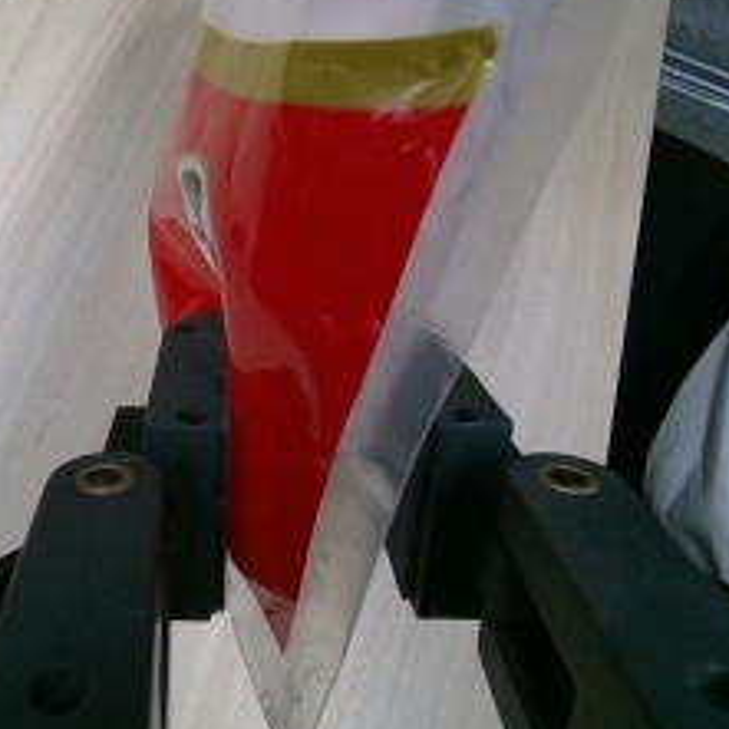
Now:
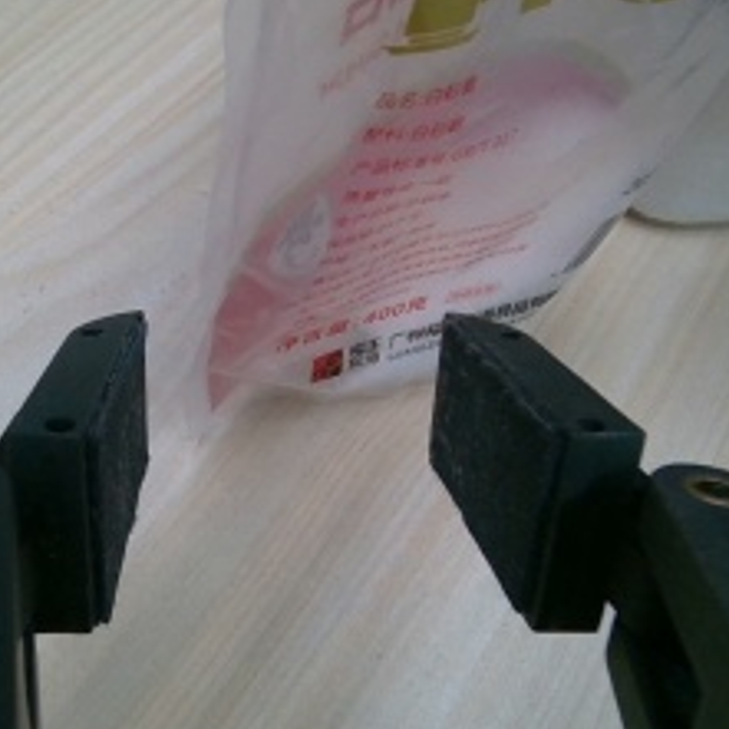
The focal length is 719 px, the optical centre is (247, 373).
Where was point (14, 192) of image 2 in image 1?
out of view
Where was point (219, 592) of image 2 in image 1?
hidden
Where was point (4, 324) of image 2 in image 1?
out of view
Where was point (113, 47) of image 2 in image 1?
out of view
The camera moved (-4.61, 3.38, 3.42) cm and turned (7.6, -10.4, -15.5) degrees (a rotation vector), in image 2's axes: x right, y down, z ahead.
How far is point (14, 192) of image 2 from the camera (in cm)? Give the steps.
In image 1: out of view, so can't triangulate
Depth ≈ 21.3 cm
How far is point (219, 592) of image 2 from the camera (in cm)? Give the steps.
In image 1: hidden, so can't triangulate
Depth ≈ 16.7 cm
